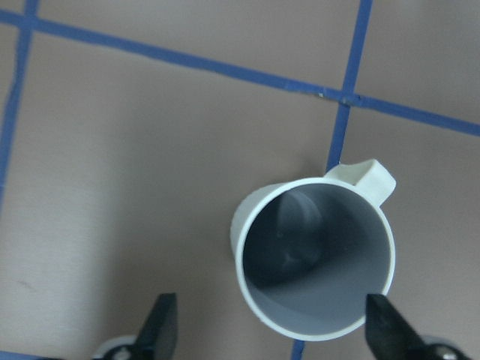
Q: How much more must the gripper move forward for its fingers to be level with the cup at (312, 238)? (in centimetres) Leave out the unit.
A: 11.0
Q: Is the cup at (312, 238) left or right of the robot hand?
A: right
